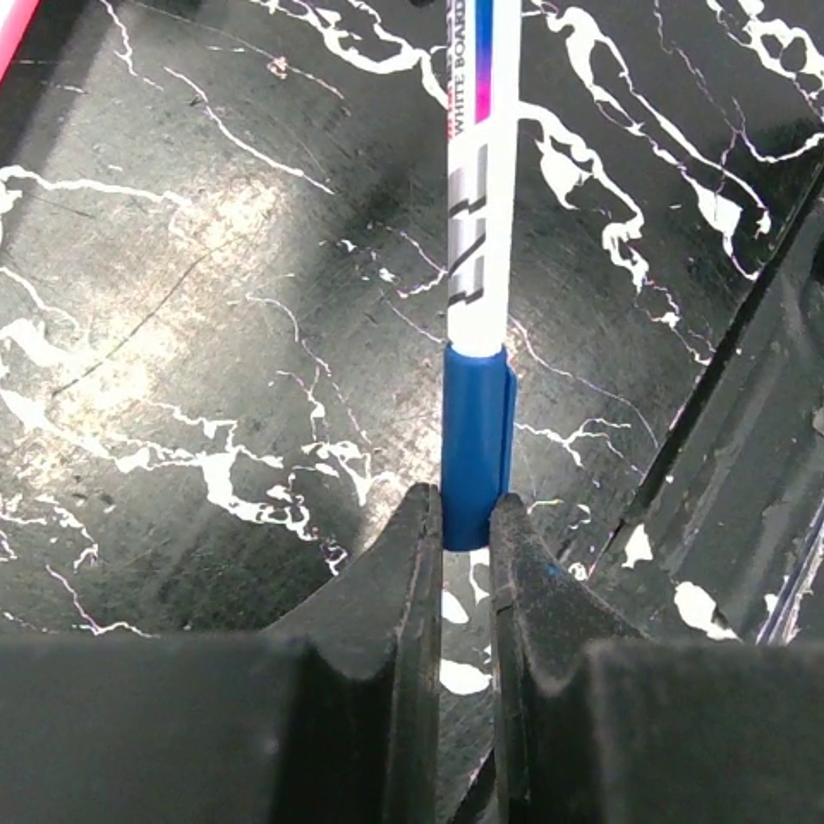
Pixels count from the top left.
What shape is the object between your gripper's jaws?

Long, thin cylinder

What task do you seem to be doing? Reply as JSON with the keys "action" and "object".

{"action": "gripping", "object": "whiteboard marker"}

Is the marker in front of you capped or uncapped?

Capped

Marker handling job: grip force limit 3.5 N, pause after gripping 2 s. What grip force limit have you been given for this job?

3.5 N

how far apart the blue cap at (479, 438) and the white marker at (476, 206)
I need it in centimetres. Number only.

4.0

